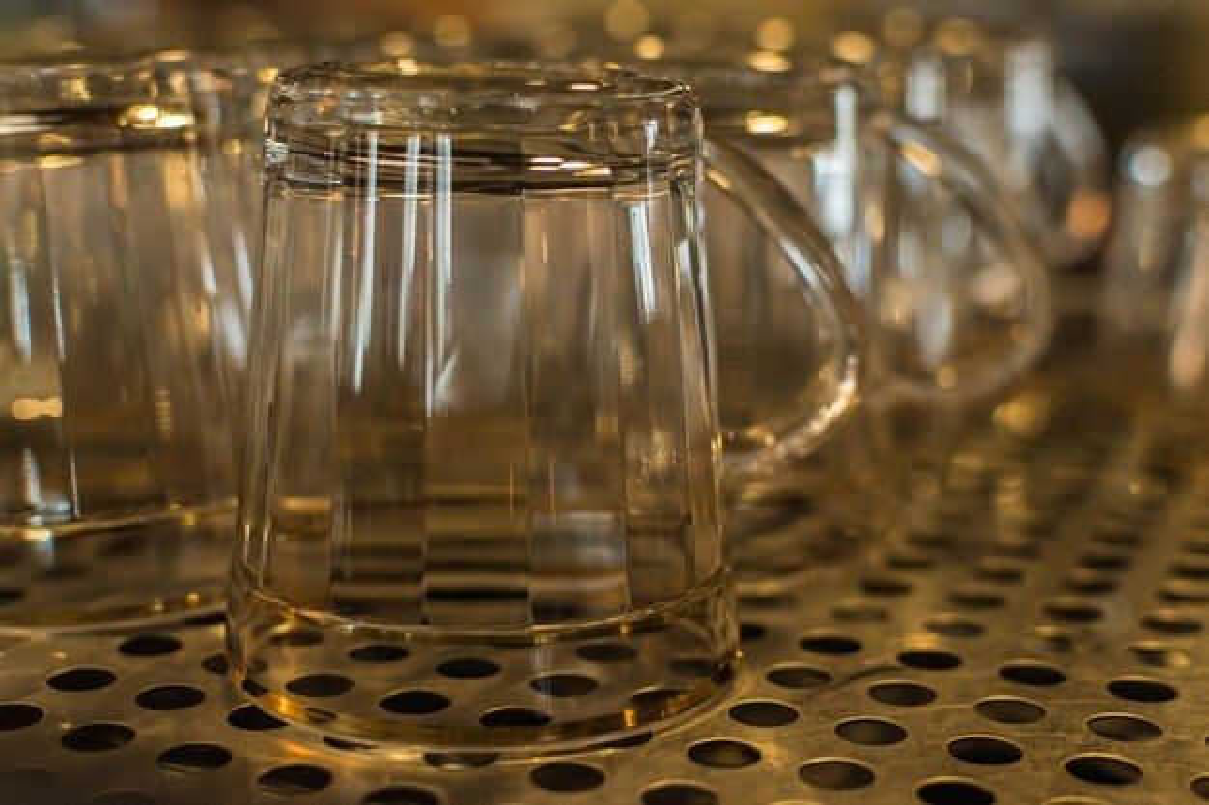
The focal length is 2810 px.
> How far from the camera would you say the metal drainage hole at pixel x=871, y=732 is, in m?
0.427 m
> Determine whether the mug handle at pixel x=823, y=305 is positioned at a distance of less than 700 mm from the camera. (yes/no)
yes
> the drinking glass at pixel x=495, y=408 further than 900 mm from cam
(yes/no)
no
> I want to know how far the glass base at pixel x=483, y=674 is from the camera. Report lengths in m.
0.420 m
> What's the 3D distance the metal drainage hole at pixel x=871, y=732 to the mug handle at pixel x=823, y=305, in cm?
8.5 cm
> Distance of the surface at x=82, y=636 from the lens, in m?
0.459 m
